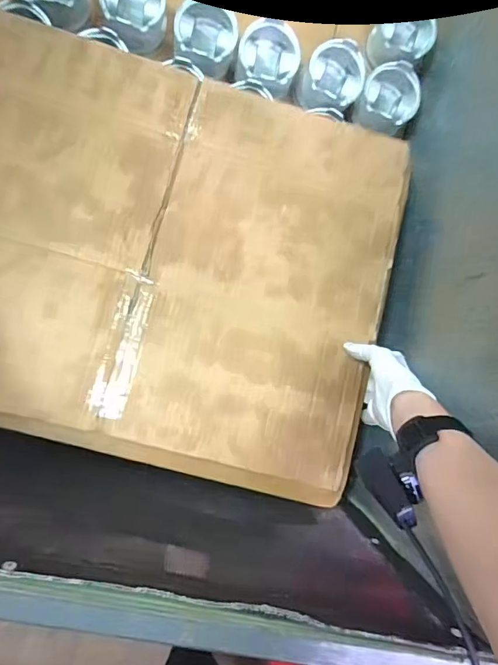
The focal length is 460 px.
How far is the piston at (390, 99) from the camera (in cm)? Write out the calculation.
Opposite edges: (407, 62), (376, 132)
Real size ≈ 12.1 cm
Size in the image = √((407 - 376)² + (132 - 62)²) = 77 px
Depth = focal length × real size / size in the image = 460 × 12.1 / 77 = 72.3 cm
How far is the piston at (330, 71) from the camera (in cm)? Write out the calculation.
Opposite edges: (341, 39), (341, 112)
Real size ≈ 11.5 cm
Size in the image = 112 - 39 = 73 px
Depth = focal length × real size / size in the image = 460 × 11.5 / 73 = 72.5 cm
